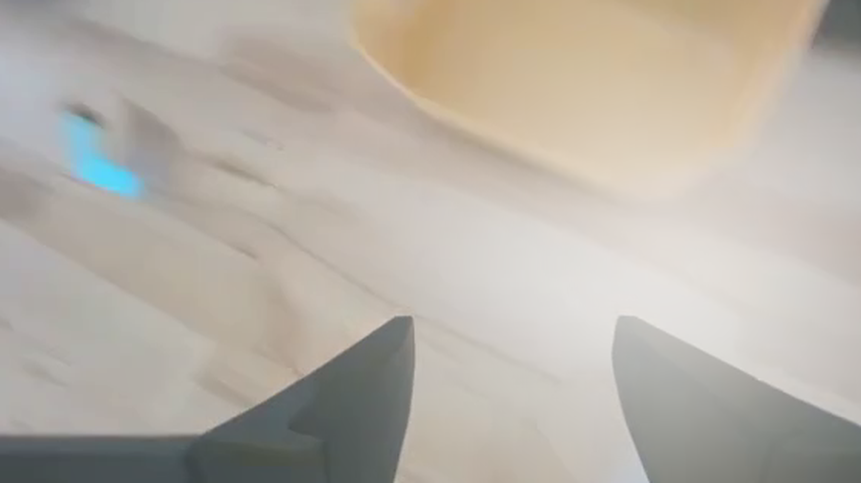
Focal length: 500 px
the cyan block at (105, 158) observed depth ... 0.255 m
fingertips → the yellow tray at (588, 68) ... 0.161 m
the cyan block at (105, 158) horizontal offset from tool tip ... left 0.201 m
